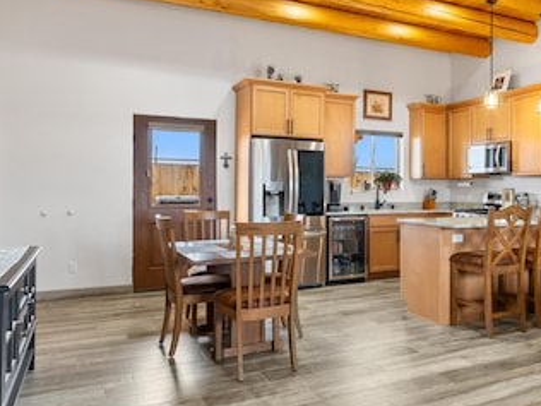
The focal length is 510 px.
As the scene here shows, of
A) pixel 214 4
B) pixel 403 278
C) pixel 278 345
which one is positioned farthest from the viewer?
pixel 214 4

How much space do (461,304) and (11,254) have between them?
345 centimetres

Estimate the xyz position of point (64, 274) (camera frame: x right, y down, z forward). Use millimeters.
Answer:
(-2144, 768, 6189)

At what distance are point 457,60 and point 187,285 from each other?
5.80m

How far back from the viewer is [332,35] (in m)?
7.07

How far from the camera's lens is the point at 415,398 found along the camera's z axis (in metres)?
2.94

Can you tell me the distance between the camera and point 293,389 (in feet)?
10.6

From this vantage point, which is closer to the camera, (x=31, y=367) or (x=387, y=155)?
(x=31, y=367)

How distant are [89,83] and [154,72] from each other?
69cm

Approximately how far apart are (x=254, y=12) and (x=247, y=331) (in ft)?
12.9

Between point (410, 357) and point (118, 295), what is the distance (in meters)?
3.72

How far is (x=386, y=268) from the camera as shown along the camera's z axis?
6.73 meters

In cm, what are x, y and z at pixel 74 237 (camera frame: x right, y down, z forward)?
(-206, 36, 621)

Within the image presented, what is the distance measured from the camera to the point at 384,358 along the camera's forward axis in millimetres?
3648

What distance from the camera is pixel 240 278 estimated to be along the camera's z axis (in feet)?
11.5

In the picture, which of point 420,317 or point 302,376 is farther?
point 420,317

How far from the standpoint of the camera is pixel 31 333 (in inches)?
144

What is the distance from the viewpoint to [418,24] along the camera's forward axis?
22.2 ft

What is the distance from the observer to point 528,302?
4.78 meters

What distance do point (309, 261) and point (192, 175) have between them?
69.3 inches

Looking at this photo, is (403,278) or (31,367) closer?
(31,367)

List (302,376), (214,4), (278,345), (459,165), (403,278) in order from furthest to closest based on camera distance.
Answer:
(459,165), (214,4), (403,278), (278,345), (302,376)

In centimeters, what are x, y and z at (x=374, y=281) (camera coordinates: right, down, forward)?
(139, 103, 660)
